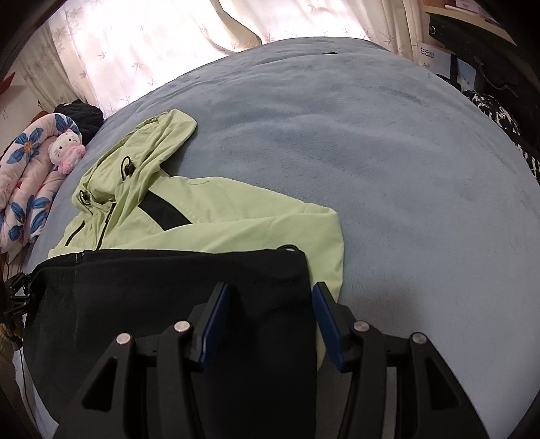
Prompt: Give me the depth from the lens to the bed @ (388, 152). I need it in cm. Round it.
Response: About 18cm.

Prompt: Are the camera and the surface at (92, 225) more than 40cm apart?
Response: No

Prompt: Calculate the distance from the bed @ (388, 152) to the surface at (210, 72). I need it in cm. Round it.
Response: About 66cm, straight-line.

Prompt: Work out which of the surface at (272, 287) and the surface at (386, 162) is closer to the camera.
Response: That would be the surface at (272, 287).

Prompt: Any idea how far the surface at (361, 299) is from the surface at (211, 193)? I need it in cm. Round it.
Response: Roughly 16cm.

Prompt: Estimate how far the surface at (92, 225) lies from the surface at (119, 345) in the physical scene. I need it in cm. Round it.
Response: roughly 31cm

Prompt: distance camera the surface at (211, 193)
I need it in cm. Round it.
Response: 20cm from the camera.

